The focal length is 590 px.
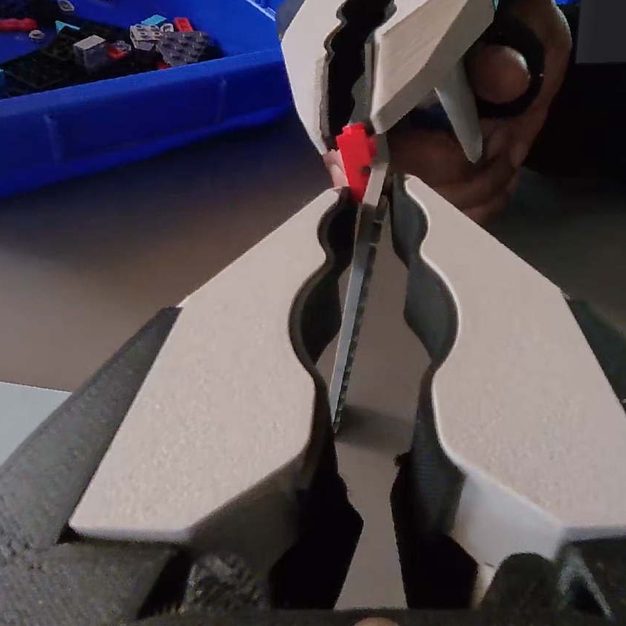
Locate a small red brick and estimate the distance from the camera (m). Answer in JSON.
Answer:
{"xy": [355, 155], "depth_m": 0.133}

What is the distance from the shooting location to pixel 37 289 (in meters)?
0.242

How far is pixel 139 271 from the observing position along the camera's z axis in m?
0.254

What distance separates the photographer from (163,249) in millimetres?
264

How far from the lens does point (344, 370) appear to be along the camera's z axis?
176mm

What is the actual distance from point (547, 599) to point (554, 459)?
16 millimetres

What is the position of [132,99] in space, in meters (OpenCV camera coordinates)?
(-0.074, -0.091, 0.248)

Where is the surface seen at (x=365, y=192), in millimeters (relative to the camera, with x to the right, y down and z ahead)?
(13, -29, 135)

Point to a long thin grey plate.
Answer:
(355, 315)

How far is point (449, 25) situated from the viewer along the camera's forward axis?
5.63 inches

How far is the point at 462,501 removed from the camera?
2.78 inches

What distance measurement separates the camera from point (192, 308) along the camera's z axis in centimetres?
9.8

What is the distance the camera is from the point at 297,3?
20.5cm
